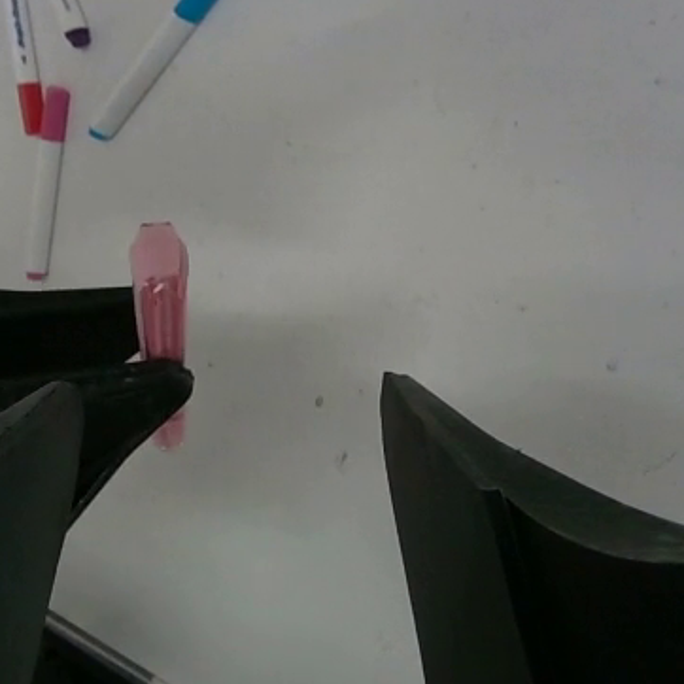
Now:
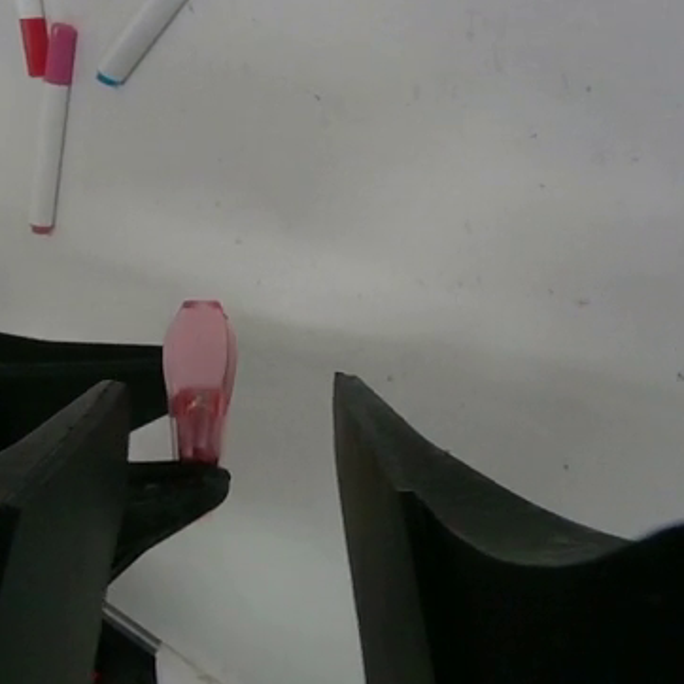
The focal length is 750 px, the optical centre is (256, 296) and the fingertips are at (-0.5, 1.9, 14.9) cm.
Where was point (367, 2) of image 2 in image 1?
[327, 58]
